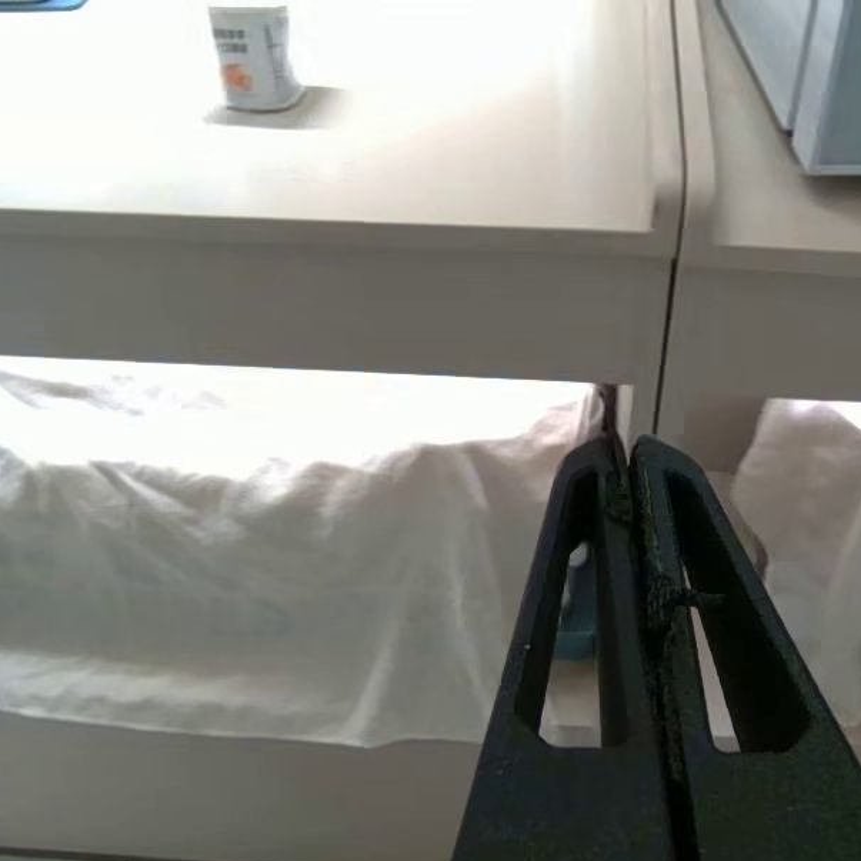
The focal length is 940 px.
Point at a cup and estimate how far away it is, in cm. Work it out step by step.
Position in the image: (252, 53)
Edge pixels: (219, 64), (287, 51)
Span in the image = √((287 − 219)² + (64 − 51)²) = 69 px
True span ≈ 4.1 cm
Distance = focal length × true span ÷ span in the image = 940 × 4.1 ÷ 69 = 55.9 cm
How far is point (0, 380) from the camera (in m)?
0.850
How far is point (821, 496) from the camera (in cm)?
81.3
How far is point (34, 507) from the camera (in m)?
0.829
